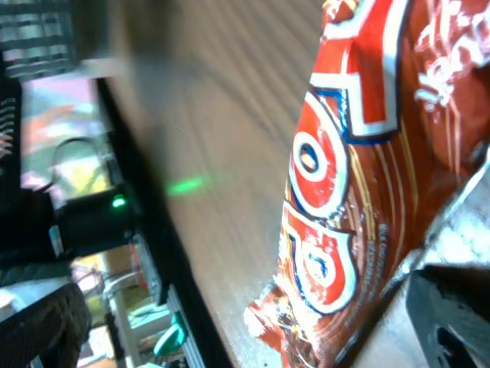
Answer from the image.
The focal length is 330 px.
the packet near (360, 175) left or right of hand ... Right
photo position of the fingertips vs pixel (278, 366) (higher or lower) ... Higher
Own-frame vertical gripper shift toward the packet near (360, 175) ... Up
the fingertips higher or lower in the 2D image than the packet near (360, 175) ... Lower
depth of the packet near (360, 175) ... 8 centimeters
